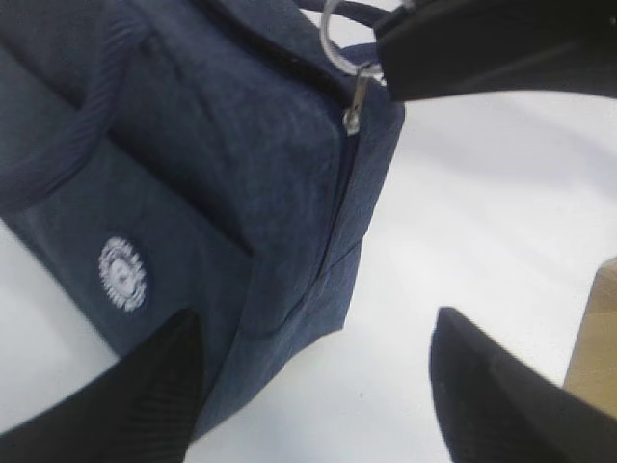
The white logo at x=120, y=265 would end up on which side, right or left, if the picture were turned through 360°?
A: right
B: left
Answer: B
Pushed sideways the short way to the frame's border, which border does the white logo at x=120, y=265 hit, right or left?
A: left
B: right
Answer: A
